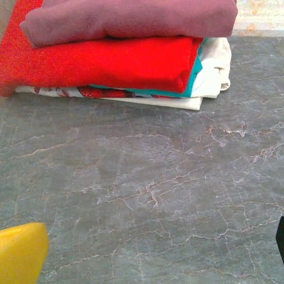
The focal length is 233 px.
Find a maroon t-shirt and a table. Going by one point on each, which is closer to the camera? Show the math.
Maroon t-shirt: pixel (131, 21), depth: about 23.6 cm
Table: pixel (167, 189), depth: about 19.7 cm
Depths: 19.7 < 23.6
Closer: table
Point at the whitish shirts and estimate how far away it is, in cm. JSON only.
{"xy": [215, 65], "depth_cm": 28.1}
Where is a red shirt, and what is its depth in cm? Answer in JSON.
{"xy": [96, 61], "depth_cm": 23.9}
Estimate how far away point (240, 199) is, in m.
0.186
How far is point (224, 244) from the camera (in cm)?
16.4
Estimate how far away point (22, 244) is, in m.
0.080
